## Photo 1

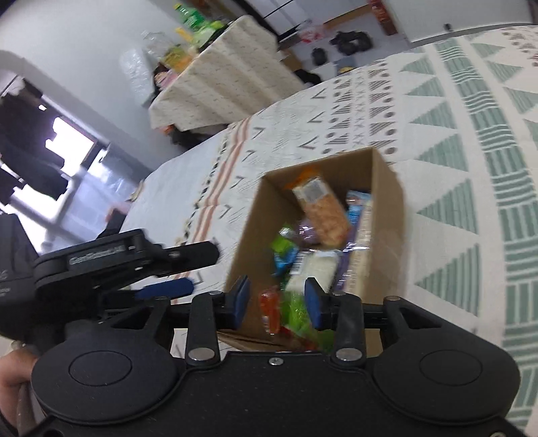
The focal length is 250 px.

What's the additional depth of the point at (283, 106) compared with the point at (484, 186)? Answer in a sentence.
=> The difference in camera distance, the point at (283, 106) minus the point at (484, 186), is 40.5cm.
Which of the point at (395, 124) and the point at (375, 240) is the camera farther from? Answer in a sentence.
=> Checking the point at (395, 124) against the point at (375, 240), the farther from the camera turns out to be the point at (395, 124).
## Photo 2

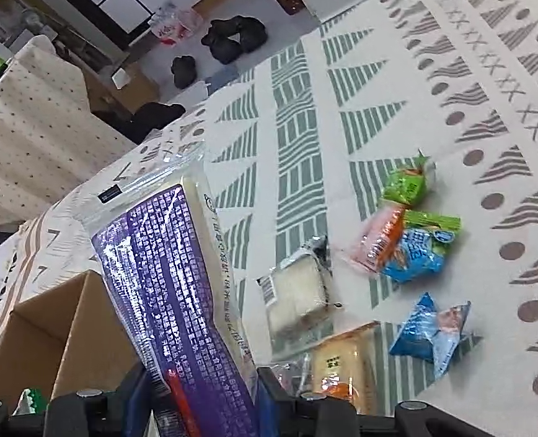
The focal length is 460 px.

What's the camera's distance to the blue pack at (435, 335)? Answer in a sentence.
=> The distance between the camera and the blue pack at (435, 335) comes out to 23.8cm.
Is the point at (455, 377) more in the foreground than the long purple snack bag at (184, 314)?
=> No.
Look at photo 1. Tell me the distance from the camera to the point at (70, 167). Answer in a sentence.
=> The distance from the camera to the point at (70, 167) is 198.8cm.
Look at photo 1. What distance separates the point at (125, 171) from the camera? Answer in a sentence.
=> The range from the camera to the point at (125, 171) is 202.8cm.
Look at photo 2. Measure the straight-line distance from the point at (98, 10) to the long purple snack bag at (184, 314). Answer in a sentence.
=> The Euclidean distance from the point at (98, 10) to the long purple snack bag at (184, 314) measures 354.1cm.
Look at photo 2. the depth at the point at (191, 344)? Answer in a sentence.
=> The point at (191, 344) sits 12.5cm from the camera.
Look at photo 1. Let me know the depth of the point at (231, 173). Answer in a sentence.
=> As far as I can tell, the point at (231, 173) is 61.6cm from the camera.
